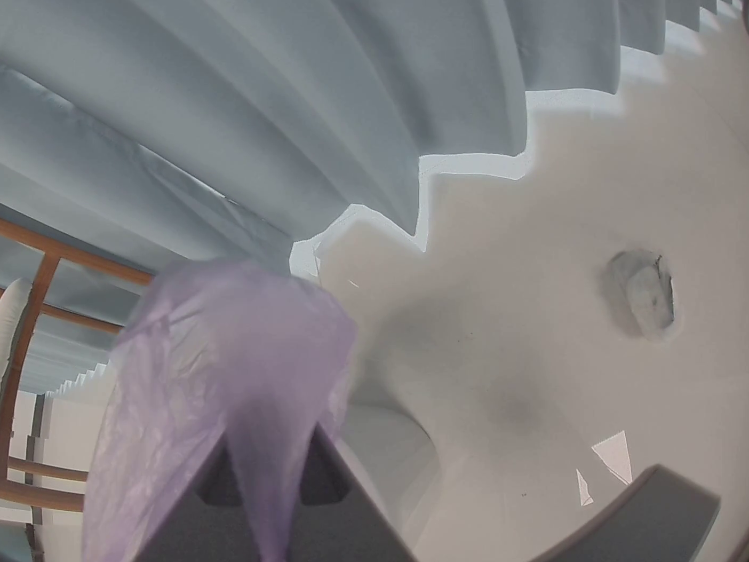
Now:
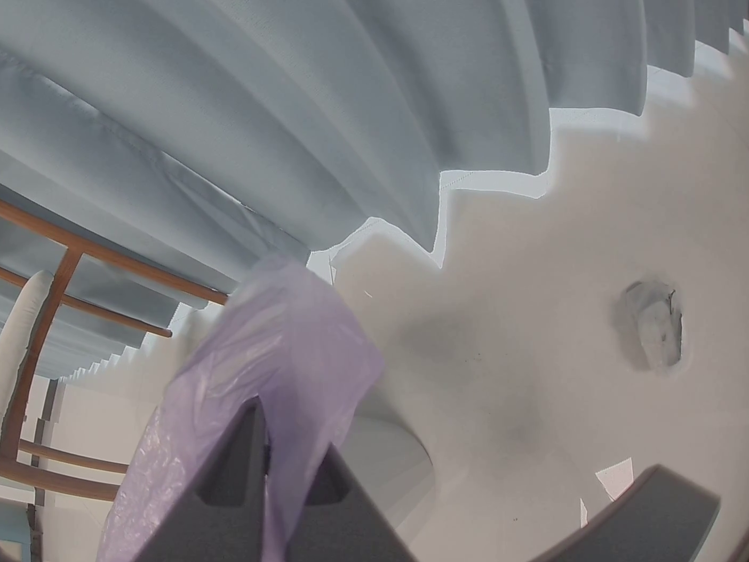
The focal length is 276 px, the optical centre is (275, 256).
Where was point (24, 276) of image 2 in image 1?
[2, 287]
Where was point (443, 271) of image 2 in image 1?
[427, 254]
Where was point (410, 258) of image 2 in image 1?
[393, 243]
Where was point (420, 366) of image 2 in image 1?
[412, 350]
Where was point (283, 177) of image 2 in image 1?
[263, 167]
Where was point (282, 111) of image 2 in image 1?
[261, 100]
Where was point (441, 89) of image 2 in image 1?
[419, 73]
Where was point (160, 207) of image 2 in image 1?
[139, 202]
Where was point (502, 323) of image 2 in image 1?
[491, 301]
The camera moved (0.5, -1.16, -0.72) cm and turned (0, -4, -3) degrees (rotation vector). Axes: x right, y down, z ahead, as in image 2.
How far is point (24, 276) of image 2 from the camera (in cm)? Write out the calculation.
Match in image 1: (2, 287)
Lens distortion: too large to triangulate
Depth by eye ~ 55.1 cm
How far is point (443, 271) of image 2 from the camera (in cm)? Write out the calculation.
Match in image 1: (427, 254)
Lens distortion: too large to triangulate
Depth by eye ~ 35.5 cm
